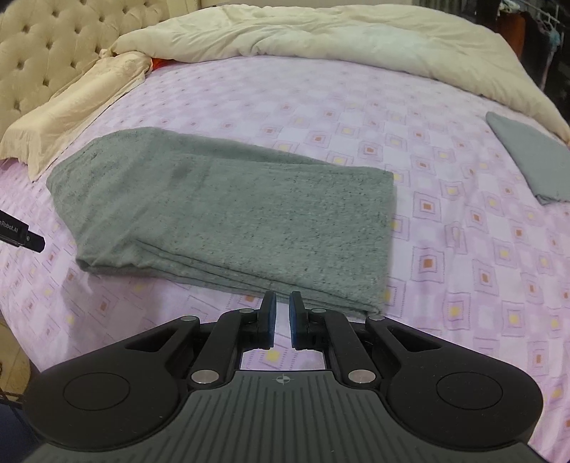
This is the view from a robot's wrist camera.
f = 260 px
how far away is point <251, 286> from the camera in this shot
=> 8.4 in
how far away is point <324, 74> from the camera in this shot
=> 20.1 in
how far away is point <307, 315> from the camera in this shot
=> 3.9 in
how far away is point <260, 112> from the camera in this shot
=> 16.0 in
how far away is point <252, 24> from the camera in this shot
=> 28.1 in
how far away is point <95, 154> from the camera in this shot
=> 13.6 in
